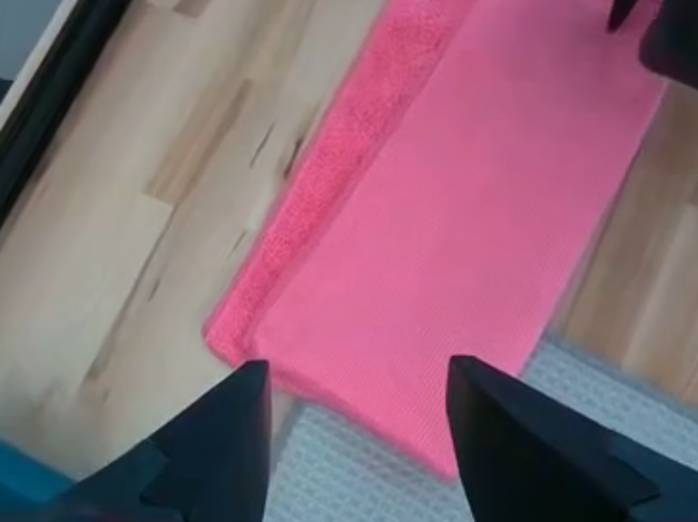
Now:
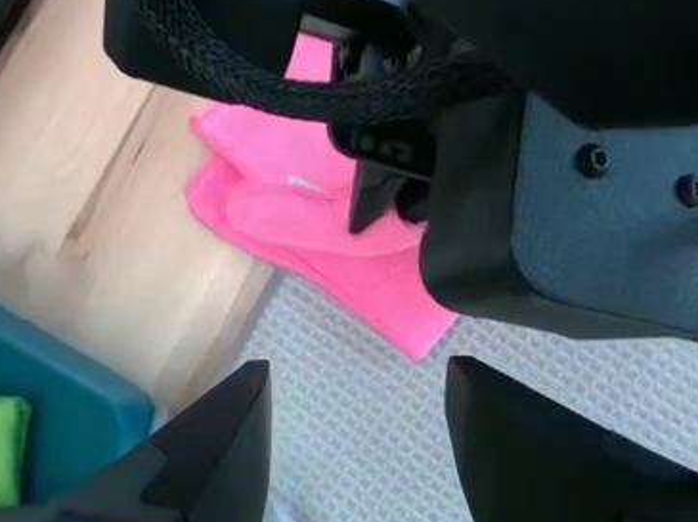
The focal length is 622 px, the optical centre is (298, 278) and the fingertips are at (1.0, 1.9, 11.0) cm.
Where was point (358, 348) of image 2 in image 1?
[382, 474]
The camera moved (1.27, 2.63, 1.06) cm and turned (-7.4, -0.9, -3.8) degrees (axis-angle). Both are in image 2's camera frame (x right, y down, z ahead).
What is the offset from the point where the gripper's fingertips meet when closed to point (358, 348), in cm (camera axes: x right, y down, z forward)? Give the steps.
Match in image 1: (382, 474)
Lens distortion: small
Corrected for the turn = (382, 474) rotated by (7.4, 0.9, 3.8) degrees = (379, 394)
Disparity in y = 394 - 348 = 46 px
Pixels from centre = 394 - 278 = 116 px
Depth = (focal length * move down - pixels from centre * move ahead) / disparity = (622 * 2.63 - 116 * 1.06) / 46 = (1635.86 - 122.96) / 46 = 1512.9 / 46 = 32.9 cm
Right of the camera = (x - centre x) * depth / focal length = (358 - 298) * 32.9 / 622 = 3.2 cm
Down from the camera = (y - centre y) * depth / focal length = (348 - 278) * 32.9 / 622 = 3.7 cm
From the fingertips = (right, down, depth) - fingertips = (3.2, 3.7, 32.9) - (1.0, 1.9, 11.0) = (2.2, 1.8, 21.9) cm
Between the fingers? no
